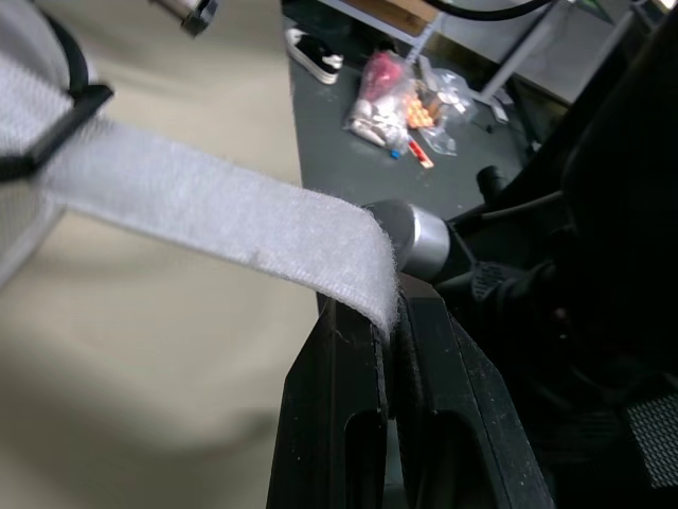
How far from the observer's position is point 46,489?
0.090 meters

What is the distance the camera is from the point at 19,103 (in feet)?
0.209

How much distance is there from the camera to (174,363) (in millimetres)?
117

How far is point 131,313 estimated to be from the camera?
119mm

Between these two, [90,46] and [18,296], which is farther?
[90,46]

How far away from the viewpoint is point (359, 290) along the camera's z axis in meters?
0.071

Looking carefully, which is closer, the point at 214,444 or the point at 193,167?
the point at 193,167

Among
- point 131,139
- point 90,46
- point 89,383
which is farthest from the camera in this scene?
point 90,46

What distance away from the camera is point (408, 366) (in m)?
0.067

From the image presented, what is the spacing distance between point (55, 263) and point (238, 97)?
115 millimetres

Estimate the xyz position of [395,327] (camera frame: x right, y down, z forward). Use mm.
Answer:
(10, 13, 74)

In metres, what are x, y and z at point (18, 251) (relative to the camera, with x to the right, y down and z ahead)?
(-0.088, -0.001, 0.113)

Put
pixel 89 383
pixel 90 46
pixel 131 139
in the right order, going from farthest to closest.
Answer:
pixel 90 46
pixel 89 383
pixel 131 139

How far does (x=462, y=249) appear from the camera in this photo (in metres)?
0.383

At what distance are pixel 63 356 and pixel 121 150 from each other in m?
0.068

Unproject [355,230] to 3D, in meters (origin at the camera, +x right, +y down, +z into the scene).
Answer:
(0.003, -0.004, 0.075)

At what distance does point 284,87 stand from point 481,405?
0.197 meters

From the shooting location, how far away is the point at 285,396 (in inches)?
2.50

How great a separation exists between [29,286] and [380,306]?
98 mm

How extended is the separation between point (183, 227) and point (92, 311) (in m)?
0.069

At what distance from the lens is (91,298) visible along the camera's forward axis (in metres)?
0.116

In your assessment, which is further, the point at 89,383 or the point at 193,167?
the point at 89,383

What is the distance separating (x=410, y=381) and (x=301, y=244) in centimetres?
2.8
